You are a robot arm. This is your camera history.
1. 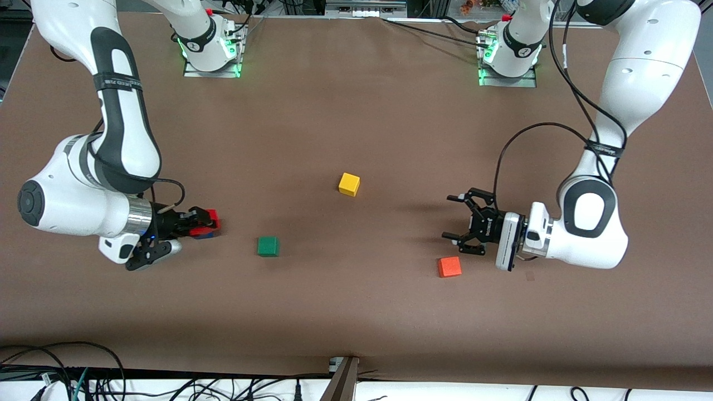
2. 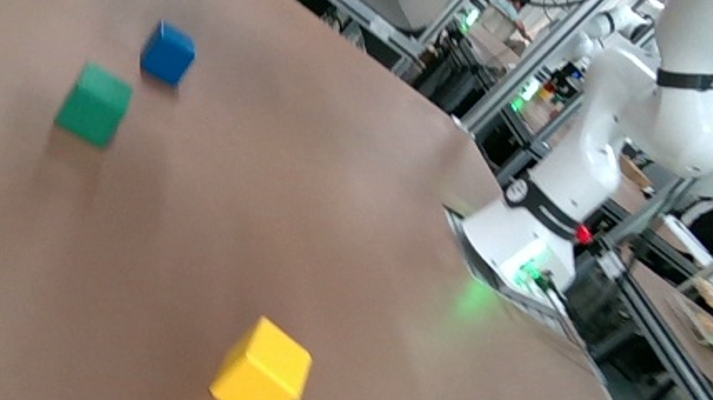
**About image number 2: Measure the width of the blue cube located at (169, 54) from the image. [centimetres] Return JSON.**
{"estimate_cm": 5.8}

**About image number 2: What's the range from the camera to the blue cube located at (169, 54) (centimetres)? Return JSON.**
{"estimate_cm": 77.3}

